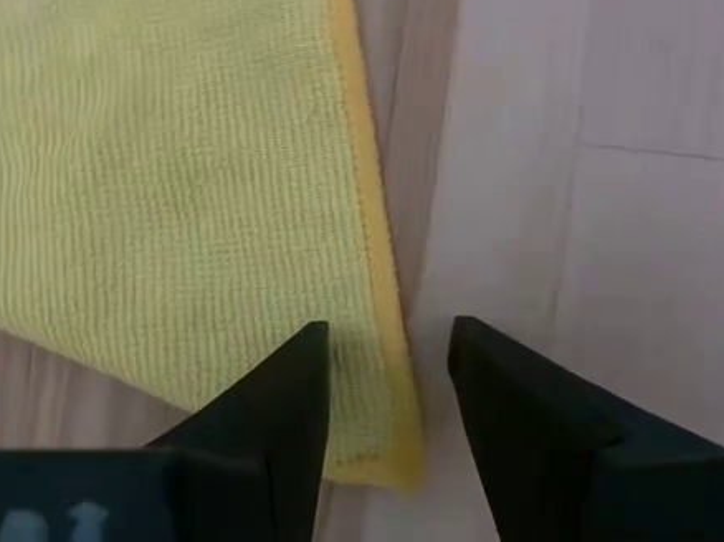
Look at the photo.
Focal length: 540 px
the yellow towel @ (93,156) fingertip range: 7.2 cm
